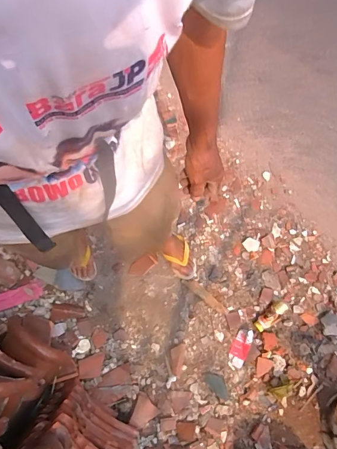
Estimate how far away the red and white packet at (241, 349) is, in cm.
125.8
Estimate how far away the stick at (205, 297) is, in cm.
130.1
